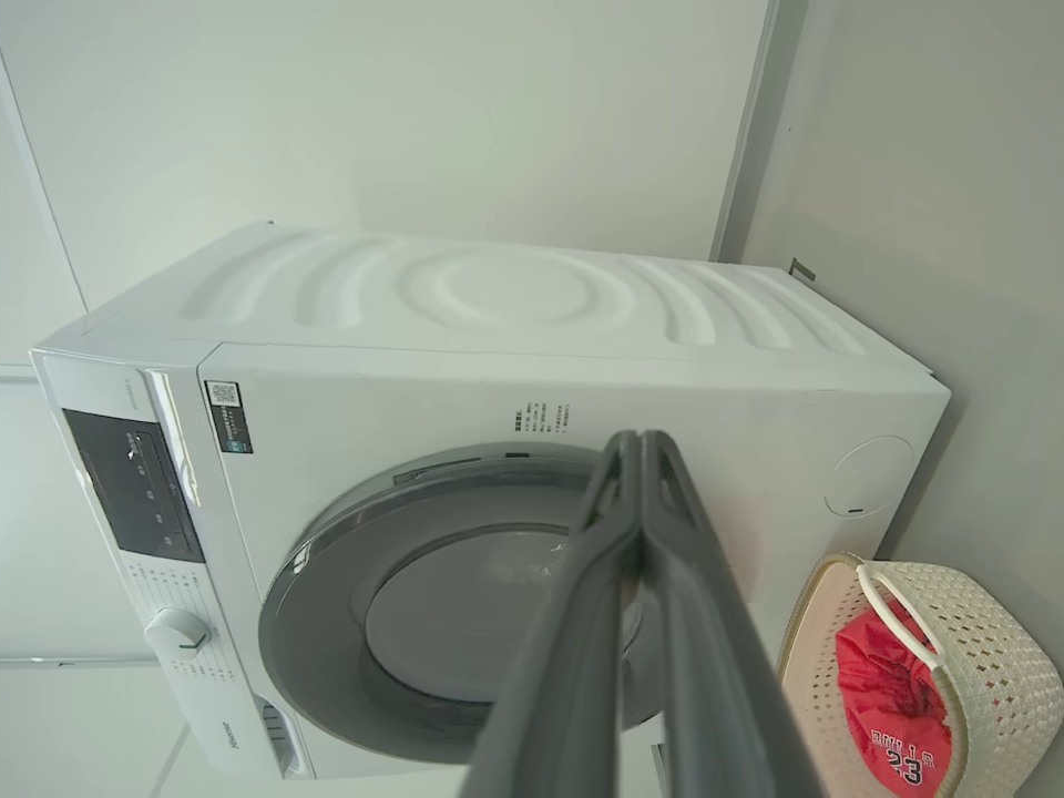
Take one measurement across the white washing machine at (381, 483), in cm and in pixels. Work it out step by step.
True size ≈ 82.0 cm
Endpoints: (126, 584), (833, 306)
Size in pixels = √((833 - 126)² + (584 - 306)²) = 760 px
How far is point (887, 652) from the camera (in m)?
0.508
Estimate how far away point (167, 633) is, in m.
0.526
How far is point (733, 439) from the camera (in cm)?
49.8
